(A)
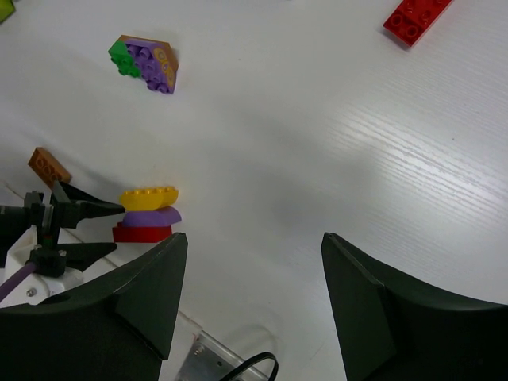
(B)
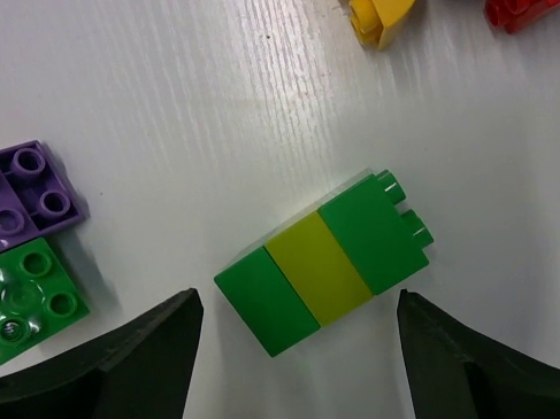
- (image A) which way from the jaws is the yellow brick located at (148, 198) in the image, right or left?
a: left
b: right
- a
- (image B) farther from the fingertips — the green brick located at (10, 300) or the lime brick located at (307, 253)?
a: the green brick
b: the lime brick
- a
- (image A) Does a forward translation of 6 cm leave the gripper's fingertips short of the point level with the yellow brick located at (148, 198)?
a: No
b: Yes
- b
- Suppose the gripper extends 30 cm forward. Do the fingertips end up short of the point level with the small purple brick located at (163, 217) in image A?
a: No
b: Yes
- a
